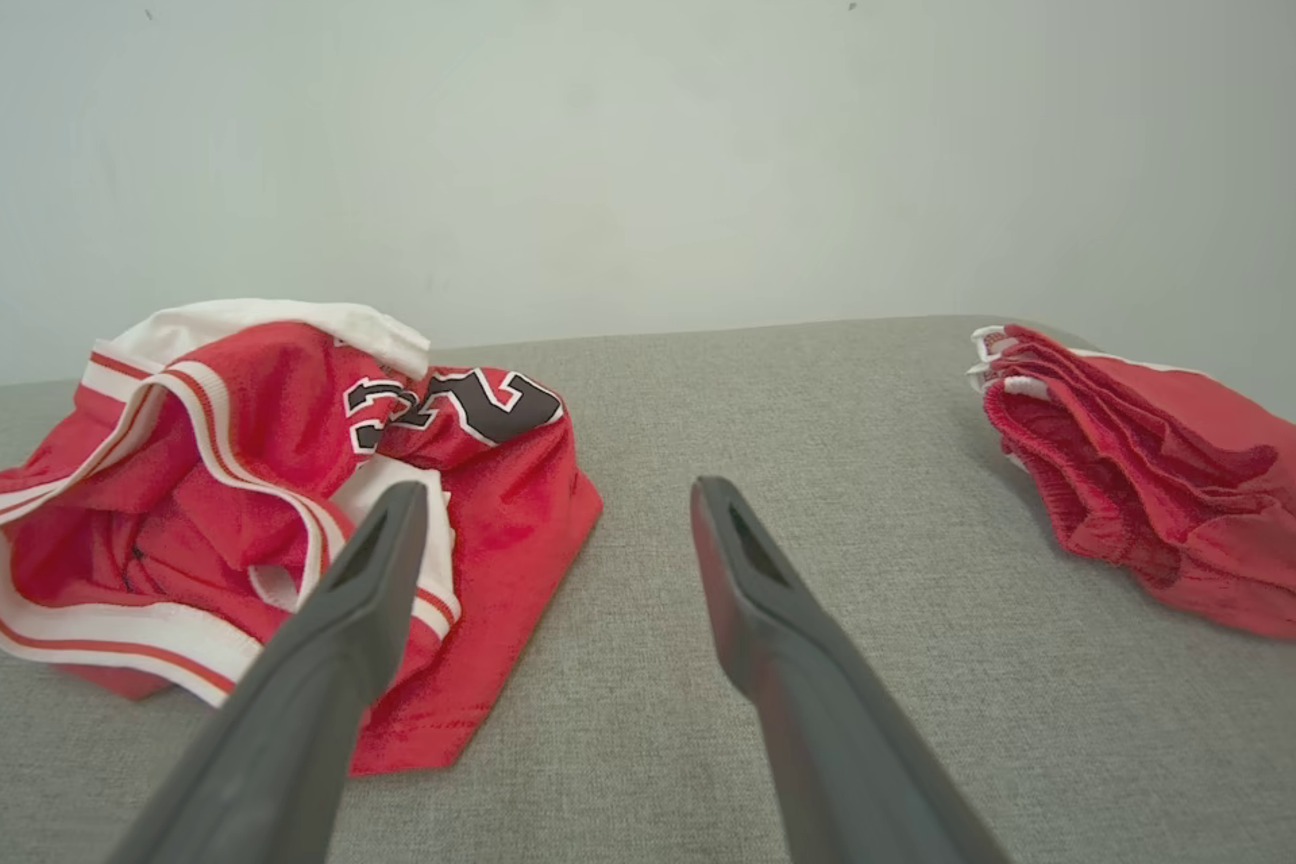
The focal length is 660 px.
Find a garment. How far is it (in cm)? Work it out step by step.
Location: (134, 554)
Edge pixels: (195, 693), (363, 307)
Size in the image = √((363 − 195)² + (693 − 307)²) = 421 px
Physical size ≈ 14.7 cm
Depth = focal length × physical size ÷ size in the image = 660 × 14.7 ÷ 421 = 23.0 cm
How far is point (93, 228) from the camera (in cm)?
61.5
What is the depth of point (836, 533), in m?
0.268
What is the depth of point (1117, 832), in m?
0.173
